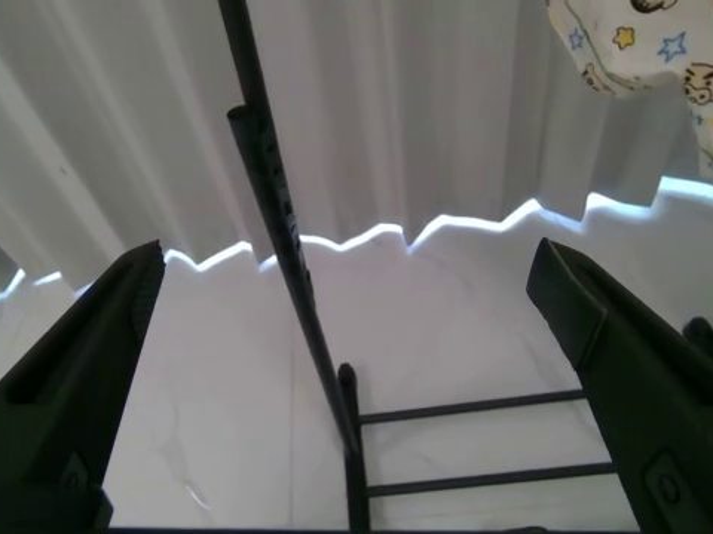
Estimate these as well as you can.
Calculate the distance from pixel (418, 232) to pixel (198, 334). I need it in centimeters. 61.3 cm.
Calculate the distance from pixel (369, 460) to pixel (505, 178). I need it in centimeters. 73.3 cm.
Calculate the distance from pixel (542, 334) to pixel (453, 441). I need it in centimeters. 31.5 cm.
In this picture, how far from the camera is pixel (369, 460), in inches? 36.0 in.
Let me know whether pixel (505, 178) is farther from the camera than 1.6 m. No.
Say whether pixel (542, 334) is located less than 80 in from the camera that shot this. Yes.
